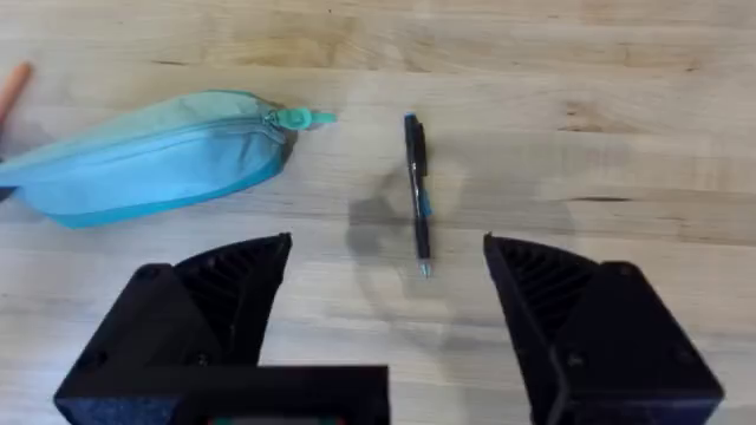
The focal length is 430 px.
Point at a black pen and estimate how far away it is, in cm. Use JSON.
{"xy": [416, 194], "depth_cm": 38.6}
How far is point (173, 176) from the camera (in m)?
0.336
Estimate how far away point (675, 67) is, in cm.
37.0
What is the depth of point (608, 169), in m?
0.379
